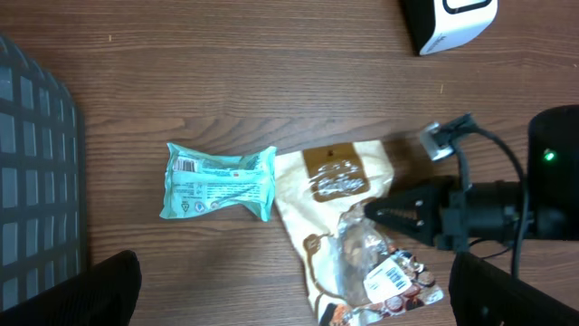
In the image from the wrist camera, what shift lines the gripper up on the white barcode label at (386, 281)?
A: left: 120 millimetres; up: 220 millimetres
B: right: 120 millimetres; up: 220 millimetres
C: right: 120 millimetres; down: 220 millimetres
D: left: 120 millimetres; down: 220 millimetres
C
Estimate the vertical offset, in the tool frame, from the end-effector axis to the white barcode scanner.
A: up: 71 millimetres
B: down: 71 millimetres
A
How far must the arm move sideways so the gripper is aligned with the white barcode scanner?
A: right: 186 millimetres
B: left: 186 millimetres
A
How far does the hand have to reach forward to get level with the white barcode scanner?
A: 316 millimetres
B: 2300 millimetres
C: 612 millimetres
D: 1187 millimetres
A
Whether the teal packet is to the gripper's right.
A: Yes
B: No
B
